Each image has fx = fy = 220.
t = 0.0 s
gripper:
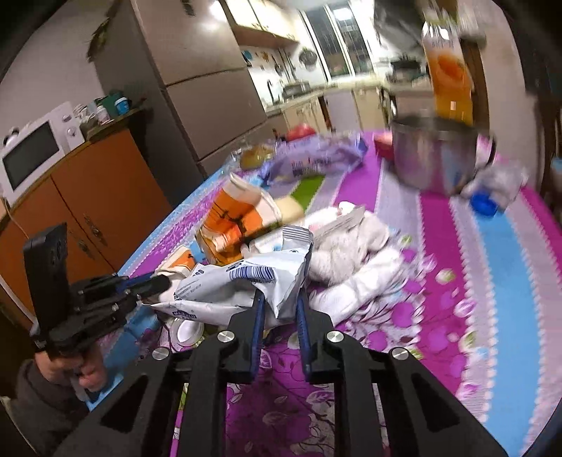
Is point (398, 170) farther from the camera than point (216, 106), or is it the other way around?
point (216, 106)
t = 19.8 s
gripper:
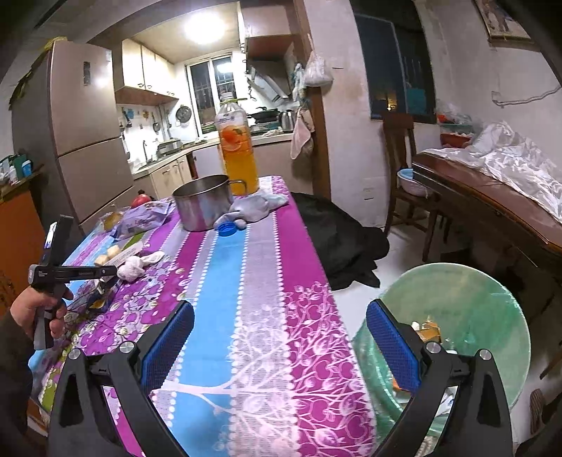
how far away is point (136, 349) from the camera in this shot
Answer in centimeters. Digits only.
6.2
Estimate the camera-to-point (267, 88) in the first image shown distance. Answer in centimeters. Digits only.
213.3
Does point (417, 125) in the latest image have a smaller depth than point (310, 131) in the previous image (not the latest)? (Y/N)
N.
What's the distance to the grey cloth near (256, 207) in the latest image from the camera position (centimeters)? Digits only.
44.8
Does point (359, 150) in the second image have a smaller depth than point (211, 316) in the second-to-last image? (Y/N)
N.
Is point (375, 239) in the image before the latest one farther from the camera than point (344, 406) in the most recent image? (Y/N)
Y.
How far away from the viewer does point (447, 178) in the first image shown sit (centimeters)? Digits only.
20.3
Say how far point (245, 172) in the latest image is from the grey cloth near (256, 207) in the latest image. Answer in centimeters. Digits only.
18.9
